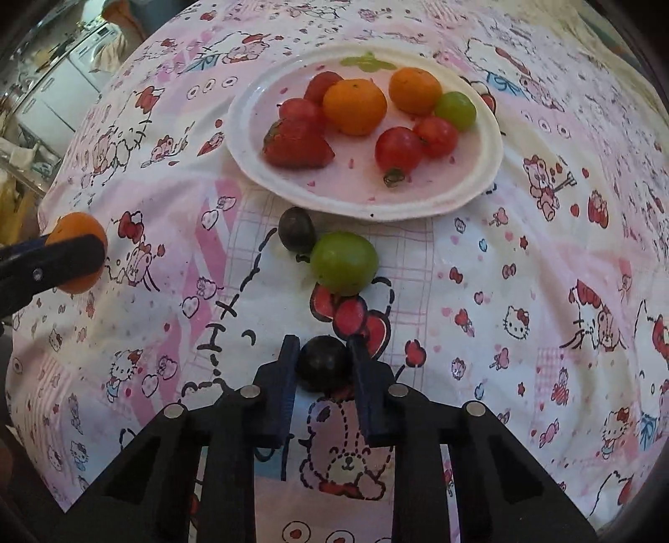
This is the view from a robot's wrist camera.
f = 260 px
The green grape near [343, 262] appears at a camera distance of 12 centimetres.
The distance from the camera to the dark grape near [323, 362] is 10 centimetres.
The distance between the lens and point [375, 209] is 12 centimetres.
